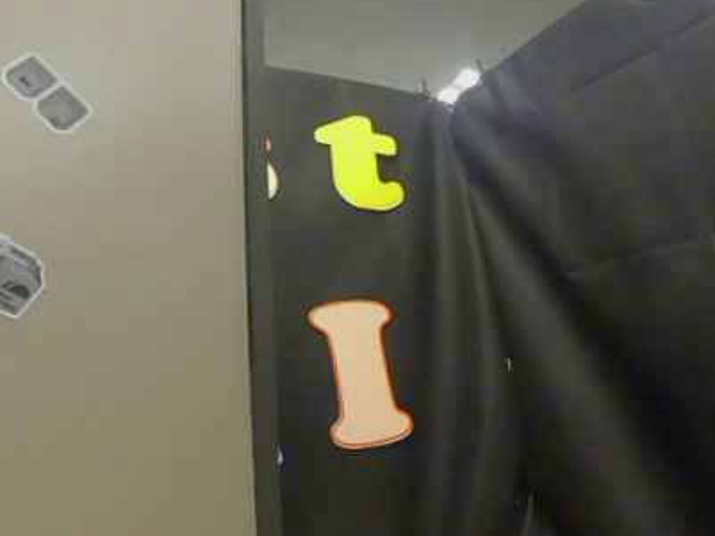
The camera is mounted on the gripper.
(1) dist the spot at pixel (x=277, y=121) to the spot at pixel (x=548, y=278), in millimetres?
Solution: 642 mm
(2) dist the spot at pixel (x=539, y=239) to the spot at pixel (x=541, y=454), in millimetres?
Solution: 466 mm
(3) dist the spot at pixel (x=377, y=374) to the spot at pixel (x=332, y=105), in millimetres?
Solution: 667 mm
